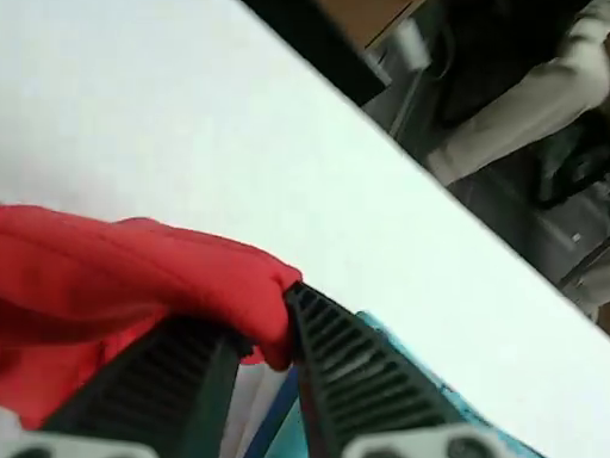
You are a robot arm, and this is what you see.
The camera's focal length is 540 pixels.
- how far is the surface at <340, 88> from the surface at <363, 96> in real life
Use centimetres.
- 5.6 centimetres
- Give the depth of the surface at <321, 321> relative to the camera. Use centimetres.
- 11.5 centimetres
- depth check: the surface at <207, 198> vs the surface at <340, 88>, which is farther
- The surface at <340, 88>
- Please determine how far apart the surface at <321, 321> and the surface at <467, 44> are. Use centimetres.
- 207.0 centimetres
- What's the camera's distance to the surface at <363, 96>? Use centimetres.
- 111.3 centimetres
